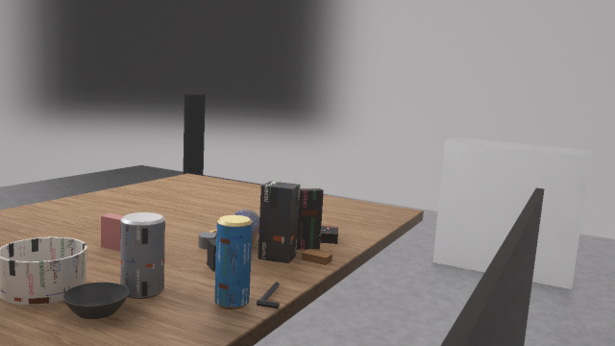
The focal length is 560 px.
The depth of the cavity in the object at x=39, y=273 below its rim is 6.1 centimeters.
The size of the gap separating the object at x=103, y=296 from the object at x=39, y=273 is 2.2 centimeters.
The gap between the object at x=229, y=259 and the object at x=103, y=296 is 12.4 centimeters.
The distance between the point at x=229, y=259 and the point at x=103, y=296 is 20.0 centimeters.
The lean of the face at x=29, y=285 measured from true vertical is 2 degrees.
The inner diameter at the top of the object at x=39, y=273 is 12.1 centimeters.
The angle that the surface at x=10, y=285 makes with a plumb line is 2 degrees.
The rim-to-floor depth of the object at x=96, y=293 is 2.4 centimeters.
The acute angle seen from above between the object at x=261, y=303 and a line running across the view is 75 degrees.
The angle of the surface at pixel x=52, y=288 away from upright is 2 degrees.
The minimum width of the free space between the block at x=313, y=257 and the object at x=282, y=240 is 1.6 centimeters.
